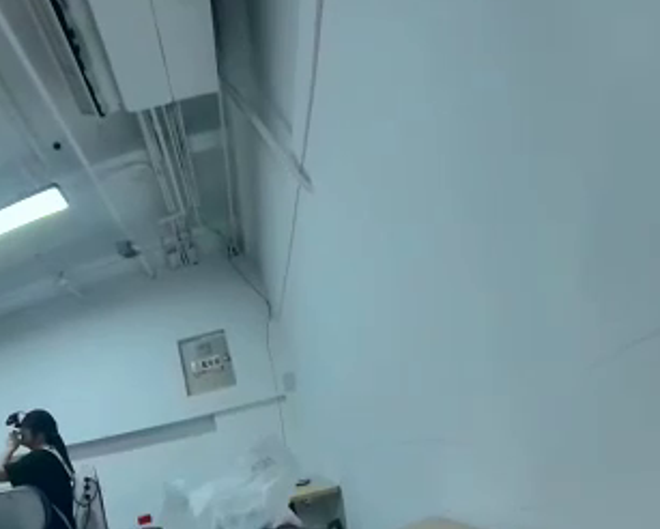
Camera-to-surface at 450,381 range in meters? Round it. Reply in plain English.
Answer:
Its depth is about 0.8 metres.
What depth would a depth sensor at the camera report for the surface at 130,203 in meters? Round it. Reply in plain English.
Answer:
Depth: 2.5 metres.
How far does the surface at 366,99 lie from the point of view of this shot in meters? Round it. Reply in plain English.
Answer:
0.9 metres from the camera.
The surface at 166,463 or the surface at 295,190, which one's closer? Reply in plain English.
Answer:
Looks like the surface at 295,190.
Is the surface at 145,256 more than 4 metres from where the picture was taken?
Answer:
nope
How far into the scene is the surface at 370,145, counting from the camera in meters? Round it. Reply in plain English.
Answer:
Roughly 1.0 metres.
